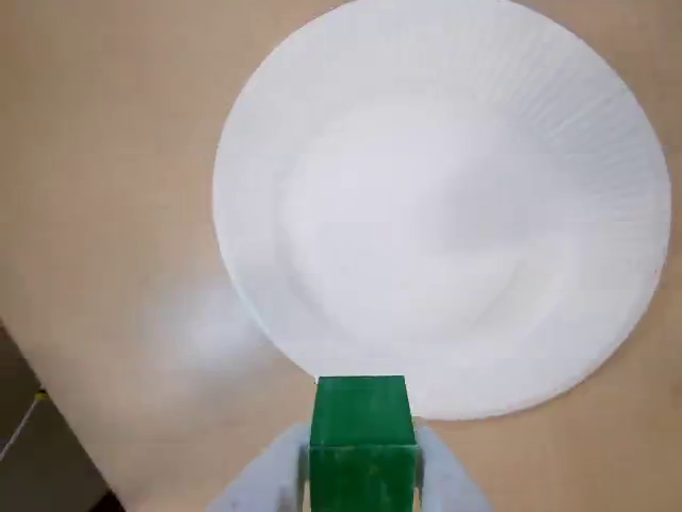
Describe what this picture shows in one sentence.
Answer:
A green block-shaped object is held in a gripper at the bottom of the view, next to an empty round white plate on a light tan tabletop.
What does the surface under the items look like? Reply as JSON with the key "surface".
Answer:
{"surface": "a smooth, light tan tabletop"}
camera distance: the spot at (636, 348) less than the spot at (317, 54)? (yes/no)
Answer:
no
The dish at (448, 203) is how far from the camera?
Answer:
about 15.3 cm
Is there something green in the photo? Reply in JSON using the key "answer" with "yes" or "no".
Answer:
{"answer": "yes"}
Which is closer: the spot at (416, 394), the spot at (516, 57)?
Answer:
the spot at (516, 57)
